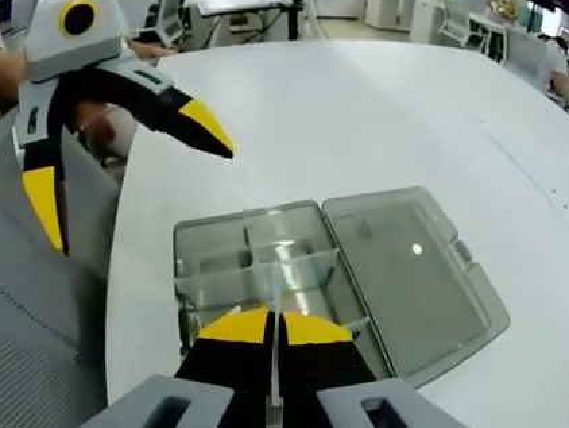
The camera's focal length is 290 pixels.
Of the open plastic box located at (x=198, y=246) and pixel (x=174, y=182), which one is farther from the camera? pixel (x=174, y=182)
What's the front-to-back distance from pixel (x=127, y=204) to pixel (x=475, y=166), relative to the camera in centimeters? 5.0 centimeters
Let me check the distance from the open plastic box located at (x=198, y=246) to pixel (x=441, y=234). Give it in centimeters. 21.2 centimeters
